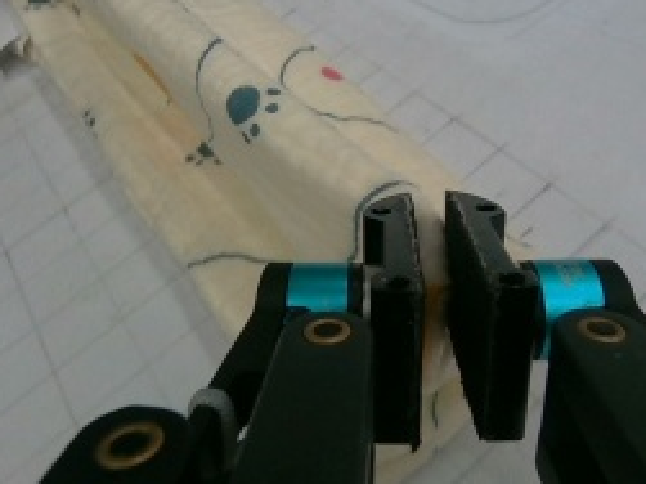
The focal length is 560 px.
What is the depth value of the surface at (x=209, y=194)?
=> The depth is 18.2 cm.
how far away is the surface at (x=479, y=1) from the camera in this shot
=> Depth: 20.2 cm.
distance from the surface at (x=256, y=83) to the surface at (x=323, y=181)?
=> I get 5.6 cm.
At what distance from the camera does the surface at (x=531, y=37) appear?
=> It's roughly 18.5 cm from the lens.
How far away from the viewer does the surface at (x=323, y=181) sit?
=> Close to 11.9 cm.
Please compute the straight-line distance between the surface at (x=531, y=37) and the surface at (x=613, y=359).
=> I'd say 15.4 cm.
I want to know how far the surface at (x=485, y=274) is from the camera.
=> 7.7 cm.
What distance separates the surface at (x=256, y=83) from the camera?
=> Approximately 16.0 cm.
